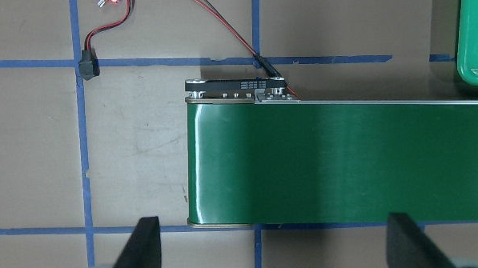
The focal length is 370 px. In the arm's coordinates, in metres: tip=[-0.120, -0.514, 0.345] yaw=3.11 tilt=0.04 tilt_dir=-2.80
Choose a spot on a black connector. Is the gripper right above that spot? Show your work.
Black connector: at (89, 64)
Where the gripper would land: (245, 116)
Gap right in the picture ≈ -0.198 m
Gap up in the picture ≈ 0.065 m
Picture right, in the arm's axes = (cos(yaw), sin(yaw)) = (cos(3.11), sin(3.11)) = (-1.000, 0.032)
Picture up, in the arm's axes = (-sin(yaw), cos(yaw)) = (-0.032, -1.000)
Move = gap right * picture right + gap up * picture up = -0.198 * (-1.000, 0.032) + 0.065 * (-0.032, -1.000) = (0.196, -0.071) m
Target = tip + move = (-0.120, -0.514) + (0.196, -0.071) = (0.076, -0.585) m
Length of the move = sqrt(0.196^2 + (-0.071)^2) = 0.208 m
Lined up (within 0.02 m)? 0.208 >= 0.02, so no
